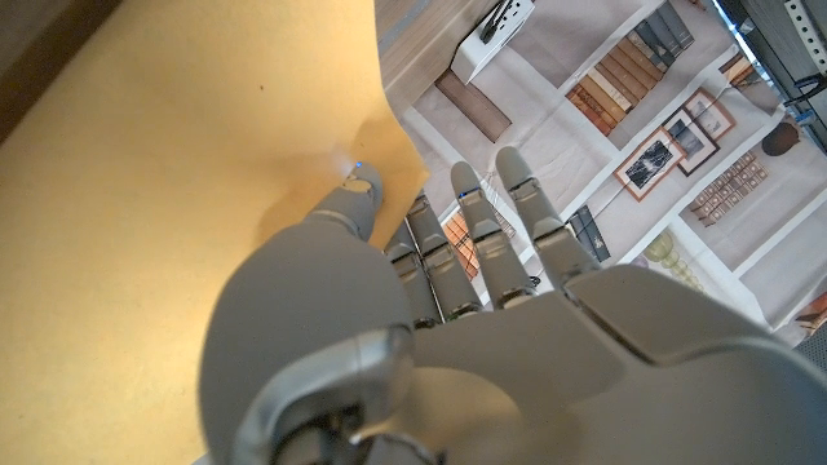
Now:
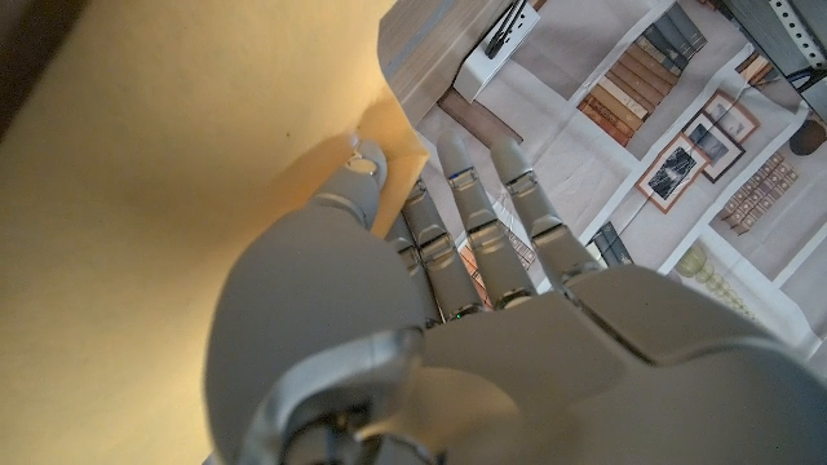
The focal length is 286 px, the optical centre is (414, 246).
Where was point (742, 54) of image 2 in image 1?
[726, 55]
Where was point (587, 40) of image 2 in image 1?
[581, 32]
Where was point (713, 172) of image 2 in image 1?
[688, 166]
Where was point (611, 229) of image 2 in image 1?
[587, 212]
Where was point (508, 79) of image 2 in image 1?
[503, 64]
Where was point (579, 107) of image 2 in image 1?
[567, 96]
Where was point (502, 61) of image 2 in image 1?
[496, 46]
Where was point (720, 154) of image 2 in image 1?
[696, 149]
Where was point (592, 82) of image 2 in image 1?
[582, 72]
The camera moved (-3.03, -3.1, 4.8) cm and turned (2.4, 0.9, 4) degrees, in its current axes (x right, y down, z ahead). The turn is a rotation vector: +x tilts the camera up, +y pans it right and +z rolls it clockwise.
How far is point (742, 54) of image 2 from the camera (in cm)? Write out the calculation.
In image 1: (726, 55)
Lens distortion: small, but non-square pixels can throw off triangulation
Depth by eye ~ 50.1 cm
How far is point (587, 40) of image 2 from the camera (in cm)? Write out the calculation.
In image 1: (581, 32)
Lens distortion: small, but non-square pixels can throw off triangulation
Depth by eye ~ 52.4 cm
